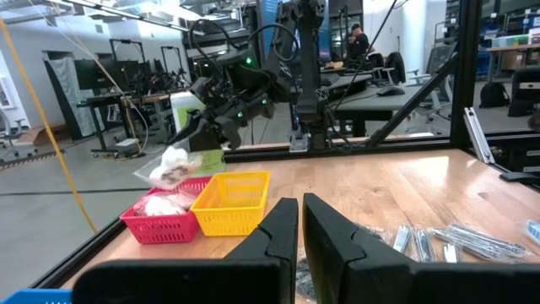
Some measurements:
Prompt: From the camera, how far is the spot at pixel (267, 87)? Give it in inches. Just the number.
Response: 21.0

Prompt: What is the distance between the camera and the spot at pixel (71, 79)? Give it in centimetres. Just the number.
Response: 475.3

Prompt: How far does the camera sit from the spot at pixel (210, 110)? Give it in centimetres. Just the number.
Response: 49.3

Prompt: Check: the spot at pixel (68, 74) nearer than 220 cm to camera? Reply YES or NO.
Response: NO

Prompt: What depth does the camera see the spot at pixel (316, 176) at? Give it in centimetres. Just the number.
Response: 63.4

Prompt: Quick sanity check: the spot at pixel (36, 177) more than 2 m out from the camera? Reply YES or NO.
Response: YES

